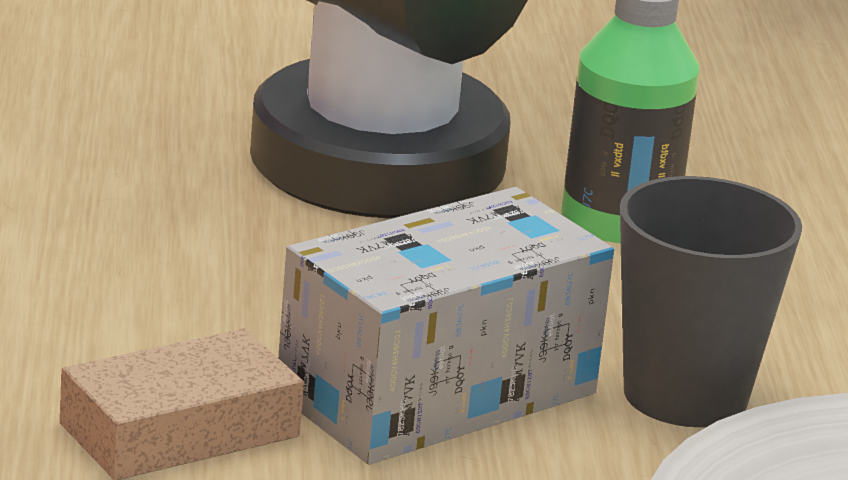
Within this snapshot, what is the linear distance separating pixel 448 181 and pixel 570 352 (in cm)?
18.4

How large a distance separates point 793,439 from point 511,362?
0.12m

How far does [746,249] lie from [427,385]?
0.552 feet

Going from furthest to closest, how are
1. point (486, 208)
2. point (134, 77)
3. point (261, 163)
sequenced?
point (134, 77) → point (261, 163) → point (486, 208)

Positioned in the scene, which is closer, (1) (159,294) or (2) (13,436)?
(2) (13,436)

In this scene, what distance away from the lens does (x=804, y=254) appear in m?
1.51

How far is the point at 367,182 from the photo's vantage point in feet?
4.89

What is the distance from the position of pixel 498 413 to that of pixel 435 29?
0.22m

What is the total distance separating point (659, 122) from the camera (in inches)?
58.04

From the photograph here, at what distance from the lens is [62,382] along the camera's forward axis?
4.236ft

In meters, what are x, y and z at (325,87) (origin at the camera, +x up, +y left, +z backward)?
(0.075, 0.048, -1.514)

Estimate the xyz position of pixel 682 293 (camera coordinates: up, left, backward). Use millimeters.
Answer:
(-23, -110, -1308)

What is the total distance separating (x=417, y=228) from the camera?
1332mm

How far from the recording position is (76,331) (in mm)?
1376

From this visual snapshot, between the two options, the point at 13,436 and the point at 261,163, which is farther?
the point at 261,163

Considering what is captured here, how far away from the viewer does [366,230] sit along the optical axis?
4.349 feet

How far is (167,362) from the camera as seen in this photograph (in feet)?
4.26
